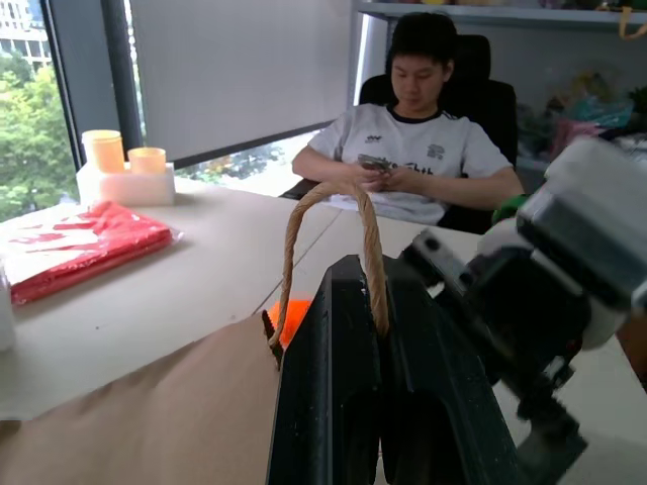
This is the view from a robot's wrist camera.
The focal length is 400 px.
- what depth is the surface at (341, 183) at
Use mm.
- about 101 mm
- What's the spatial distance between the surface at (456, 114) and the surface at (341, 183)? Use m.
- about 1.162 m
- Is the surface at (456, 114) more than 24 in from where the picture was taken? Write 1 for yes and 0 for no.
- 1
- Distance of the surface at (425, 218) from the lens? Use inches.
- about 42.1 in
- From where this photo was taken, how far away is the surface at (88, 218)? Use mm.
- about 563 mm
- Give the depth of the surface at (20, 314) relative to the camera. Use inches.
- about 16.2 in
